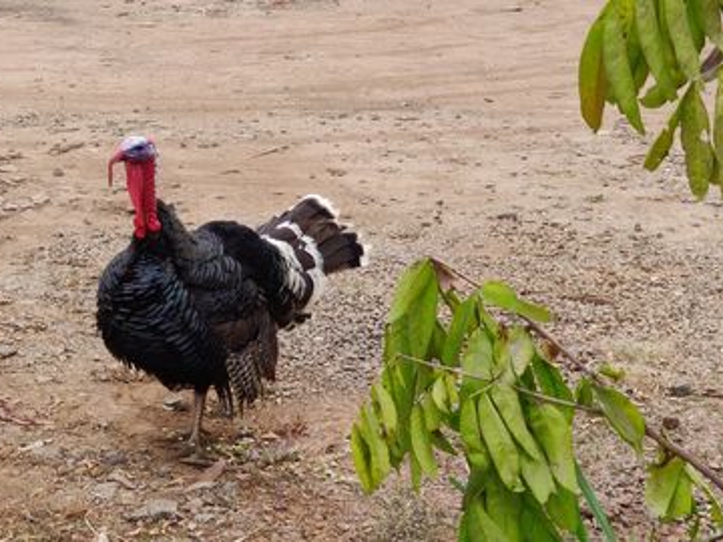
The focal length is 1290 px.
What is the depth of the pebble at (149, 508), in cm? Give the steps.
Edges: (127, 514), (178, 510)
Actual size ≈ 21.8 cm
Size in the image = √((178 - 127)² + (514 - 510)²) = 51 px
Distance = focal length · actual size / size in the image = 1290 · 21.8 / 51 = 551.4 cm
